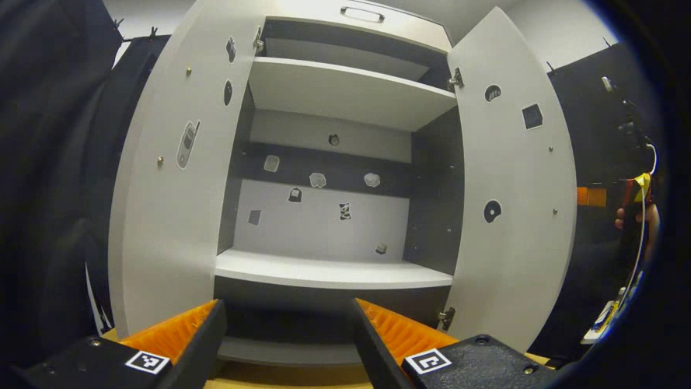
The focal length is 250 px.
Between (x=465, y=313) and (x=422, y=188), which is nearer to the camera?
(x=465, y=313)

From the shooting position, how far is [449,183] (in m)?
0.55

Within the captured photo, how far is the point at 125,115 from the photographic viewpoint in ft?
1.91

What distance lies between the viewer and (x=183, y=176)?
197mm

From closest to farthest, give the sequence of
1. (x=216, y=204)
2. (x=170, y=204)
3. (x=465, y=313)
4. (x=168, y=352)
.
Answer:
(x=168, y=352) < (x=170, y=204) < (x=216, y=204) < (x=465, y=313)

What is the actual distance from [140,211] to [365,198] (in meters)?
0.62

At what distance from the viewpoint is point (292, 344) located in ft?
1.51

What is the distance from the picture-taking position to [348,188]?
0.70 m

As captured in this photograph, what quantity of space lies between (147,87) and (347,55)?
595mm

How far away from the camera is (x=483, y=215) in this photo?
41.9cm

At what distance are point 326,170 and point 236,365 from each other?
26.15 inches

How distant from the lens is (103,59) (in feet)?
1.46

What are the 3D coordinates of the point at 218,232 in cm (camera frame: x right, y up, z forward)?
(-19.5, -6.9, 34.5)

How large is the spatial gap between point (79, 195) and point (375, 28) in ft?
3.39

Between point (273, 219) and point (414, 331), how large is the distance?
594 millimetres

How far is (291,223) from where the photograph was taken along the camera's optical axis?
665mm

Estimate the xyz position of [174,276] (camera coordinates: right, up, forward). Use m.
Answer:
(-0.165, -0.098, 0.193)

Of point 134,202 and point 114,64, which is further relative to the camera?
point 114,64

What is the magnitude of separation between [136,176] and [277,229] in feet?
1.81

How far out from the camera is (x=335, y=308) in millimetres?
661

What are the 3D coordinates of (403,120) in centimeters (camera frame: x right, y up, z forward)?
(17.2, 23.4, 67.1)

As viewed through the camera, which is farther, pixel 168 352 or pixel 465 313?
pixel 465 313

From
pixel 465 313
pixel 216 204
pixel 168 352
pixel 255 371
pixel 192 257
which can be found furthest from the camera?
pixel 255 371
